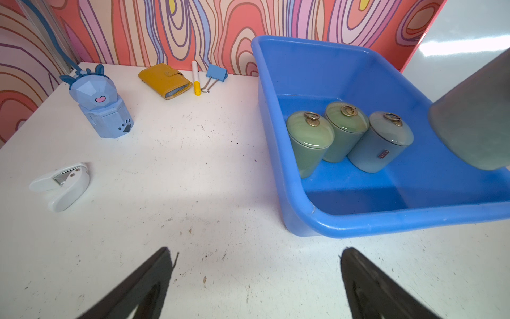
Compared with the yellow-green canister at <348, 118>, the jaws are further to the left in the image.
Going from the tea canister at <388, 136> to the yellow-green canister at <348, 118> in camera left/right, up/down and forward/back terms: 2.6 inches to the left, 1.1 inches up and 0.2 inches forward.
